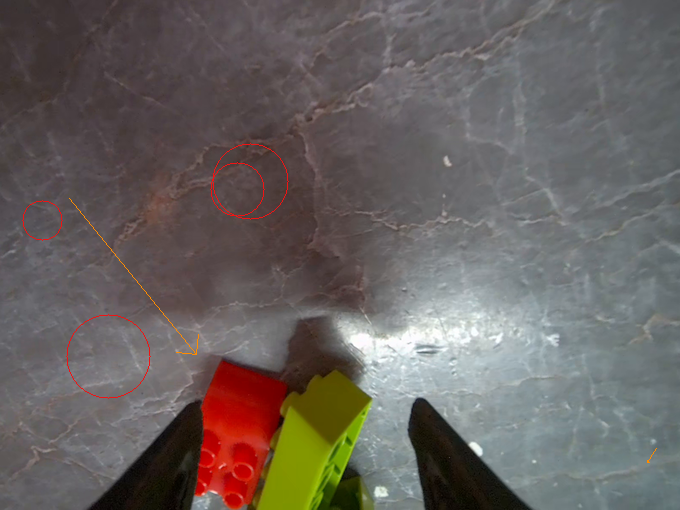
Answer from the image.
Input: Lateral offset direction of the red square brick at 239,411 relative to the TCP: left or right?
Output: Left.
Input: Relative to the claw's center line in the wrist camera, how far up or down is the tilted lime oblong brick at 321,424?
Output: It's 6 mm down.
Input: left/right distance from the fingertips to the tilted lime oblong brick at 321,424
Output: 6 mm right, roughly.
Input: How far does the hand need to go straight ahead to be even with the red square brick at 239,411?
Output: Approximately 17 mm.
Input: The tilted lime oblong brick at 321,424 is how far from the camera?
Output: I'd estimate 99 mm.
